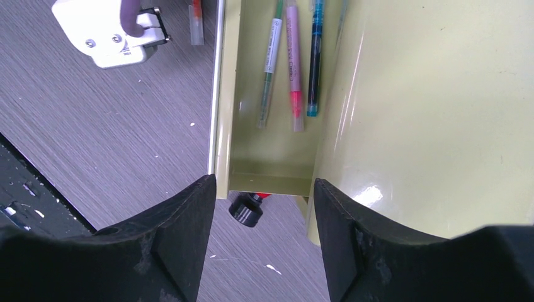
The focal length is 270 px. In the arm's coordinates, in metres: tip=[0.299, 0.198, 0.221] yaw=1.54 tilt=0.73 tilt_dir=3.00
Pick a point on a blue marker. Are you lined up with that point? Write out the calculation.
Blue marker: pixel (319, 36)
Going straight down, the gripper lands at: (253, 148)
Error right in the image: about 0.062 m
Error up in the image: about 0.108 m
Image right, in the arm's axes = (cos(yaw), sin(yaw)) = (cos(1.54), sin(1.54)) = (0.031, 1.000)
Image up, in the arm's axes = (-sin(yaw), cos(yaw)) = (-1.000, 0.031)
Move = error right * image right + error up * image up = 0.062 * (0.031, 1.000) + 0.108 * (-1.000, 0.031) = (-0.106, 0.065) m
Target = tip + move = (0.299, 0.198) + (-0.106, 0.065) = (0.193, 0.263) m
Length of the move = sqrt((-0.106)^2 + 0.065^2) = 0.124 m
Lined up (within 0.02 m)? 0.124 >= 0.02, so no
